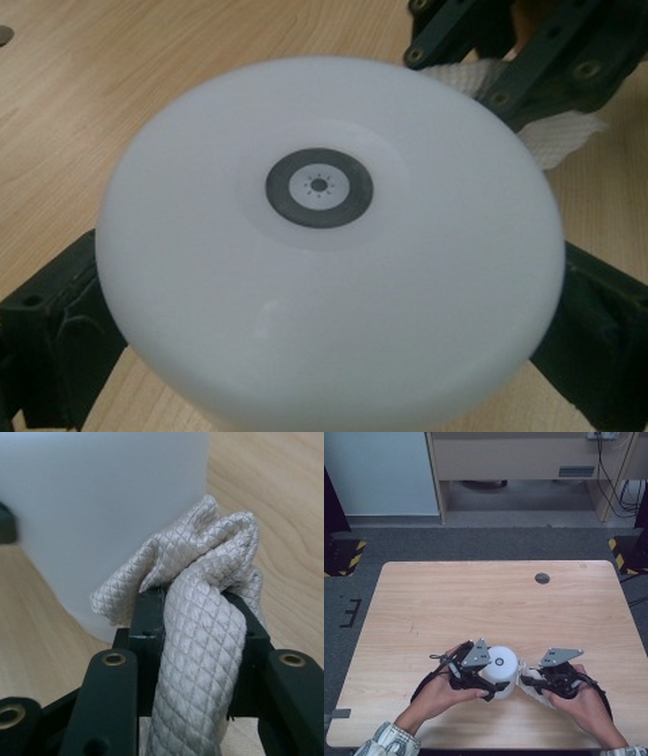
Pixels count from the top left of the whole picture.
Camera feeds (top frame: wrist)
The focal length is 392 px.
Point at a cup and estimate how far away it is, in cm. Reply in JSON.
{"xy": [330, 261], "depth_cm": 6.1}
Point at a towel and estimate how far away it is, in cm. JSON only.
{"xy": [561, 136], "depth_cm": 15.9}
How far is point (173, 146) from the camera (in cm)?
7.4
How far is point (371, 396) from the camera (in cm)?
5.2
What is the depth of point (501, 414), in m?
0.153
